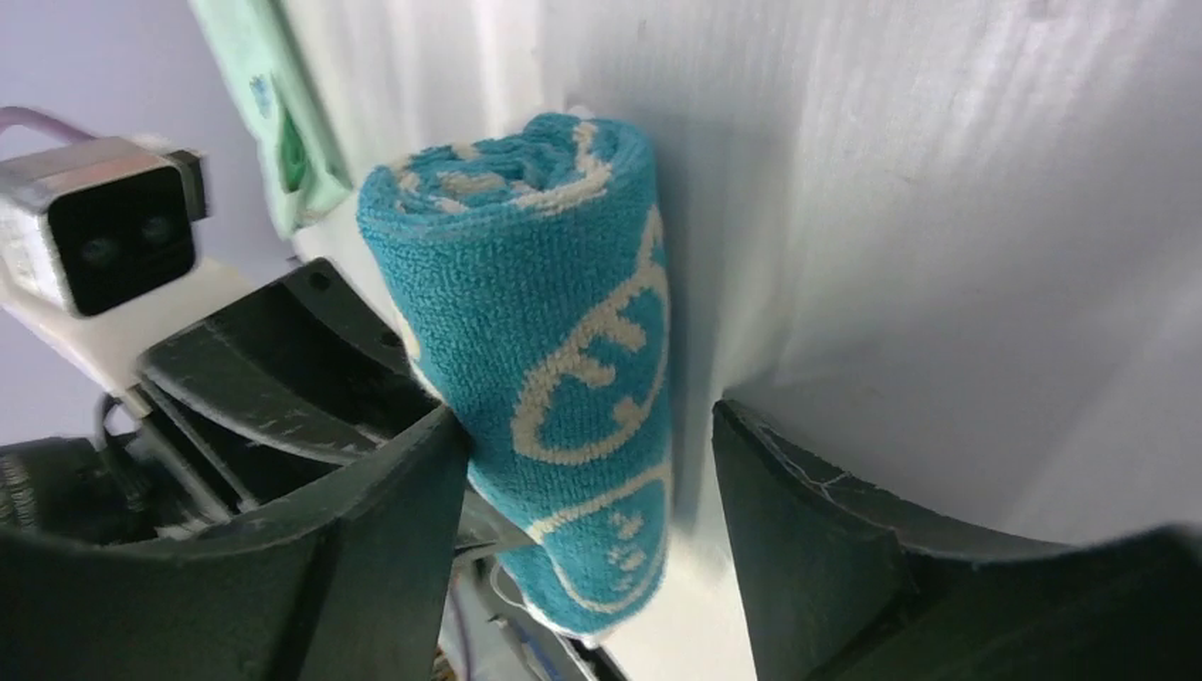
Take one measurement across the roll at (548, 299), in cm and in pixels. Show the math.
Actual size ≈ 12.7 cm
Opposite edges: (487, 139), (658, 587)
Size in the image = √((658 - 487)² + (587 - 139)²) = 480 px
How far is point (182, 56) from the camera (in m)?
0.506
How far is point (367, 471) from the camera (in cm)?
9.8
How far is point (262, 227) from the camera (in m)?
0.620
